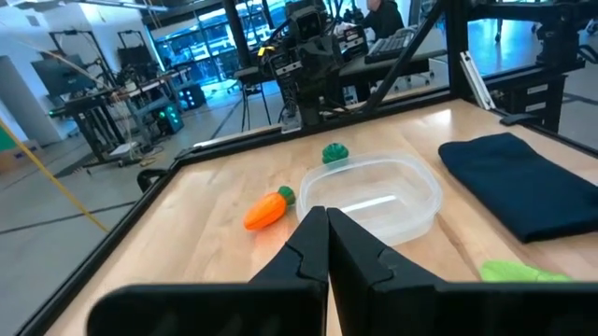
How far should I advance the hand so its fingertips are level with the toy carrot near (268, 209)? approx. 30.2 cm
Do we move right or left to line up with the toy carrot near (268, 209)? left
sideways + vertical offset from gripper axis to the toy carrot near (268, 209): left: 5.9 cm / down: 15.0 cm
